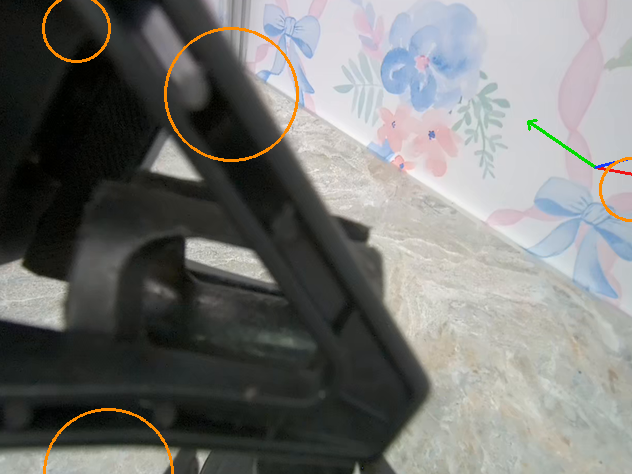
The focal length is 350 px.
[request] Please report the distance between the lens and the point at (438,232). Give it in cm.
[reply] 53.5 cm
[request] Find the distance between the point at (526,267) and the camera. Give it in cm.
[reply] 52.4 cm
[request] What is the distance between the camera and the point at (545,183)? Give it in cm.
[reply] 52.8 cm
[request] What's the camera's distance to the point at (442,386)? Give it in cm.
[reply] 36.3 cm
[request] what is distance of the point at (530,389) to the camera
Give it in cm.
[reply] 38.7 cm
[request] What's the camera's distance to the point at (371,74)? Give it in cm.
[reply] 62.6 cm
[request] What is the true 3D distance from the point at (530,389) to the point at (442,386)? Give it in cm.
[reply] 10.2 cm
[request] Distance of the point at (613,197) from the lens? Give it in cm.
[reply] 48.7 cm
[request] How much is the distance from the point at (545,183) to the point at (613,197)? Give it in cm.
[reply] 7.4 cm
